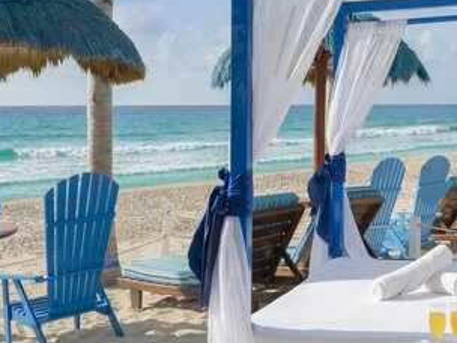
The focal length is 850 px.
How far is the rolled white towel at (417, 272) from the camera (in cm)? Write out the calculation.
Opposite edges: (372, 297), (453, 253)
True size ≈ 41.6 cm
Size in pixels = sqrt((453 - 372)^2 + (297 - 253)^2) = 92 px
Distance = focal length * true size / size in pixels = 850 * 41.6 / 92 = 384.3 cm
